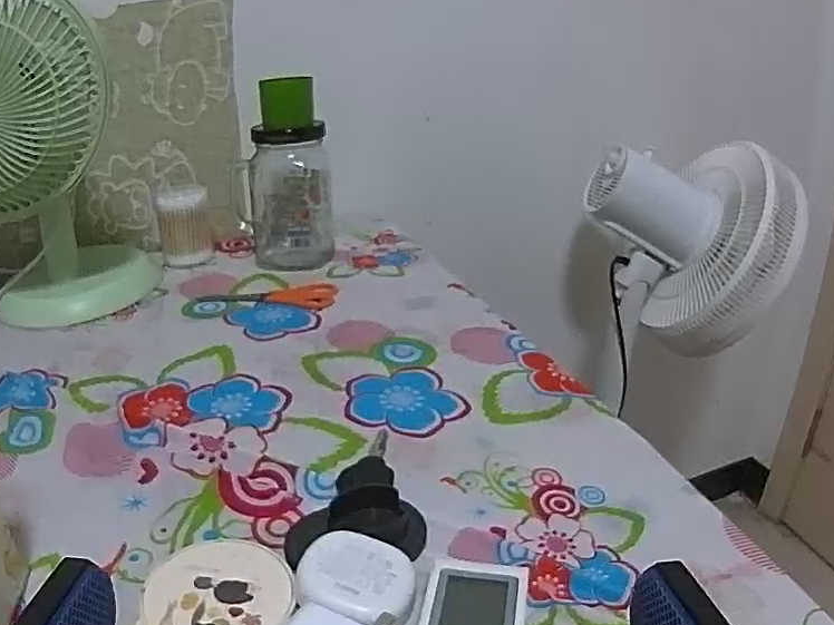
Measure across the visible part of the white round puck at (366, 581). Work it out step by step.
Real span: about 5.2 cm
Opposite edges: (301, 559), (414, 597)
Apparent span = sqrt((414 - 301)^2 + (597 - 559)^2) = 119 px
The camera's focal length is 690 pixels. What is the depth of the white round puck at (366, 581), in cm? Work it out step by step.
Depth = focal length * real span / apparent span = 690 * 5.2 / 119 = 30.2 cm
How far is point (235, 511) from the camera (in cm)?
35.9
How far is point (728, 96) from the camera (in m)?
0.89
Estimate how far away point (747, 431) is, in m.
1.29
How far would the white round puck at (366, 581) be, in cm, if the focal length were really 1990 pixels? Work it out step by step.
Depth = focal length * real span / apparent span = 1990 * 5.2 / 119 = 87.0 cm
